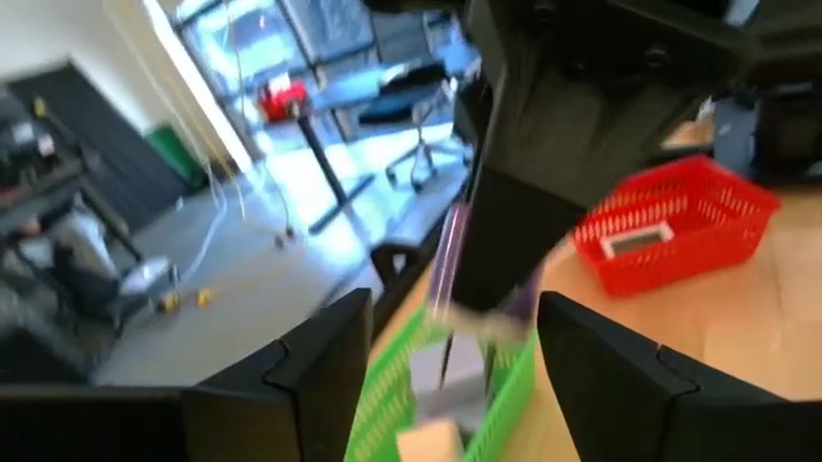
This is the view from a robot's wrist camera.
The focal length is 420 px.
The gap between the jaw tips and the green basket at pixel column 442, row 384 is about 20 cm.
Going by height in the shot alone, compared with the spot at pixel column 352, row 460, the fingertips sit higher.
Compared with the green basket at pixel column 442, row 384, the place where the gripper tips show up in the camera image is higher.
